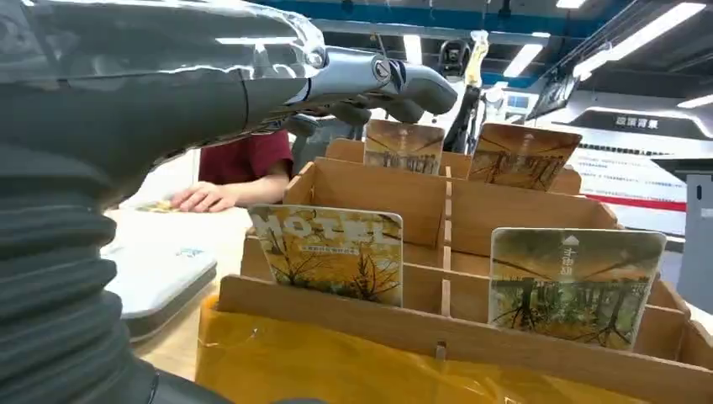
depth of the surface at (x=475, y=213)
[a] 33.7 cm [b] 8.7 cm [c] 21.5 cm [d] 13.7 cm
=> c
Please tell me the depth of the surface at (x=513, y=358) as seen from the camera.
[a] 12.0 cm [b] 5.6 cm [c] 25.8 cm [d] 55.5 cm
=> a
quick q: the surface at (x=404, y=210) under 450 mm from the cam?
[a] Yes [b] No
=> a
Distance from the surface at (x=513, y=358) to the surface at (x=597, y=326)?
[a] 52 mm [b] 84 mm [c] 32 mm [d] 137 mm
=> c
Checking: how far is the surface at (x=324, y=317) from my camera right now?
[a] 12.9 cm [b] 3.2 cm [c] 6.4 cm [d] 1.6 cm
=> a
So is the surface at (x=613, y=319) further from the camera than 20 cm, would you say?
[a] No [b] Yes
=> a
